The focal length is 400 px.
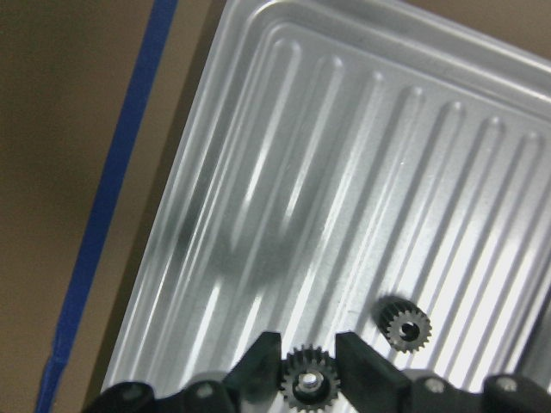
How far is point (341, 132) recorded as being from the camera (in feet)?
0.595

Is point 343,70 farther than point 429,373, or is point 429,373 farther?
point 343,70

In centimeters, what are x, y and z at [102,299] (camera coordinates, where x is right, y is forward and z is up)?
(-8.2, 18.8, -4.4)

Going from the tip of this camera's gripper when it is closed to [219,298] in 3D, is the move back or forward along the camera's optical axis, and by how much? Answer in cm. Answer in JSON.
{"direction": "forward", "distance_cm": 2.8}

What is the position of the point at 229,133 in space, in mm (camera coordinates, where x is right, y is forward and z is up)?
(-21, 180, 33)

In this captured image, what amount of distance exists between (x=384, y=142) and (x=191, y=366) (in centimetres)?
13.9

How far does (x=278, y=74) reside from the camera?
178mm

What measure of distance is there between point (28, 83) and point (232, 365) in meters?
0.158

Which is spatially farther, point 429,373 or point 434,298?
point 434,298

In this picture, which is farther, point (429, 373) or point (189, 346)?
point (189, 346)

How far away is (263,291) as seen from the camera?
188 mm

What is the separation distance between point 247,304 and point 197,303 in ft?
0.077

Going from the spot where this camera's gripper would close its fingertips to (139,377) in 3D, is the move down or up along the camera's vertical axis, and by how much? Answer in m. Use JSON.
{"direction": "down", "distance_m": 0.024}

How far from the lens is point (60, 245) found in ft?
0.606

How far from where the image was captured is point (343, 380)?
0.435ft

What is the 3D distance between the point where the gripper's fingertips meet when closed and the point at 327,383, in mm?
25

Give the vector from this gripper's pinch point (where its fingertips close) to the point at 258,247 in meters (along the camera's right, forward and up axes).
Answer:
(-0.020, 0.026, 0.039)

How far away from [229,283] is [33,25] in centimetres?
14.4

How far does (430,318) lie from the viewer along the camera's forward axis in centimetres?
19.3

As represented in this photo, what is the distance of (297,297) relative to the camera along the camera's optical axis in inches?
7.45

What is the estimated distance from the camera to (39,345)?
18.9 cm

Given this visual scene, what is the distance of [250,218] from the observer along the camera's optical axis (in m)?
0.184

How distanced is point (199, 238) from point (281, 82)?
0.262 ft

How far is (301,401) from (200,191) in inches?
3.83

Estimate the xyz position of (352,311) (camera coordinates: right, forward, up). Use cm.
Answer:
(3.6, 19.1, -5.0)
